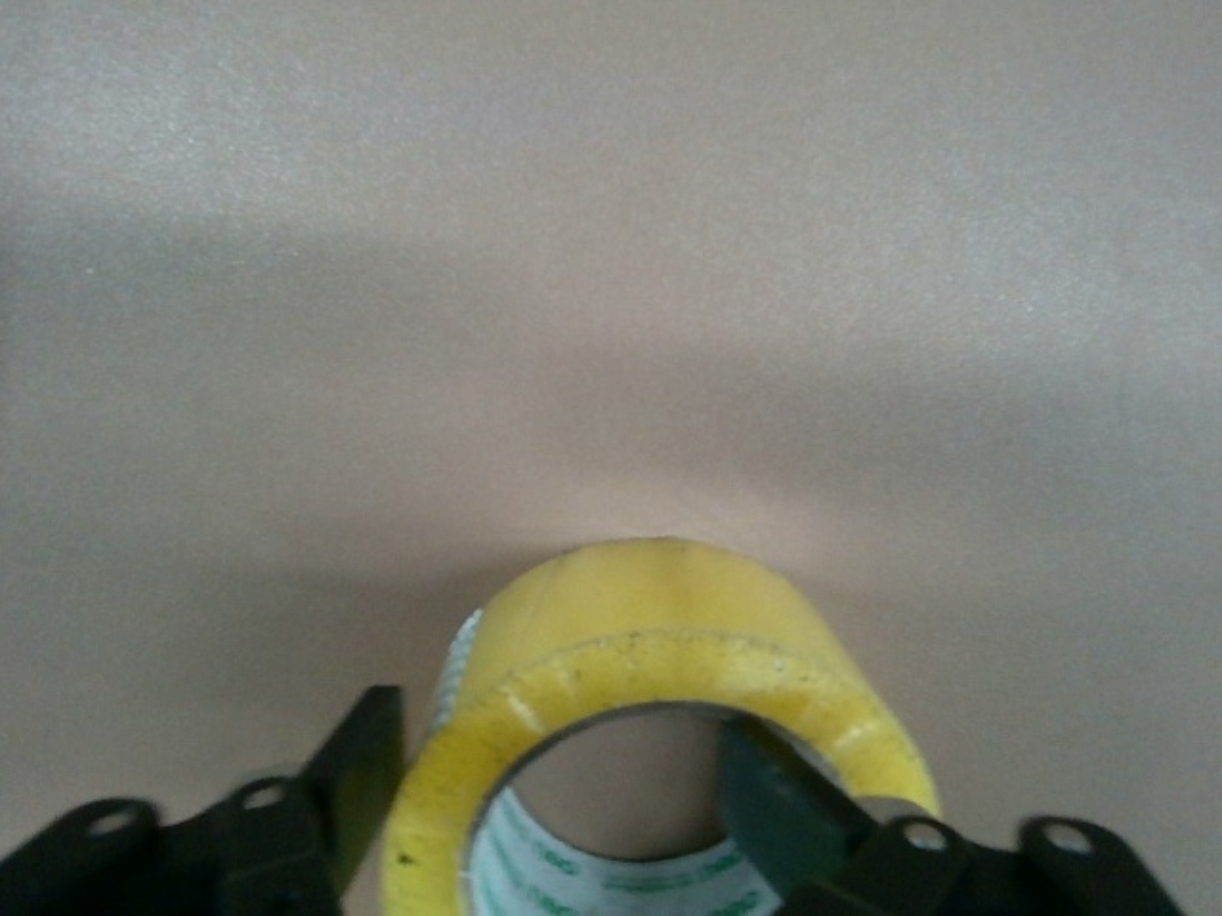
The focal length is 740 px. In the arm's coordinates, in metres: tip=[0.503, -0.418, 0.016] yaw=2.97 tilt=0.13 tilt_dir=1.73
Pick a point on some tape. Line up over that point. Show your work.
Tape: pixel (657, 657)
Going straight down, the gripper lands at: (571, 707)
Gap right in the image ~ 0.016 m
Gap up in the image ~ 0.038 m
Image right, in the arm's axes = (cos(yaw), sin(yaw)) = (cos(2.97), sin(2.97)) = (-0.985, 0.171)
Image up, in the arm's axes = (-sin(yaw), cos(yaw)) = (-0.171, -0.985)
Move = gap right * image right + gap up * image up = 0.016 * (-0.985, 0.171) + 0.038 * (-0.171, -0.985) = (-0.022, -0.035) m
Goal = tip + move = (0.503, -0.418) + (-0.022, -0.035) = (0.481, -0.453) m
Distance to move = sqrt((-0.022)**2 + (-0.035)**2) = 0.041 m
Lined up before the move (within 0.02 m)? 0.041 >= 0.02, so no
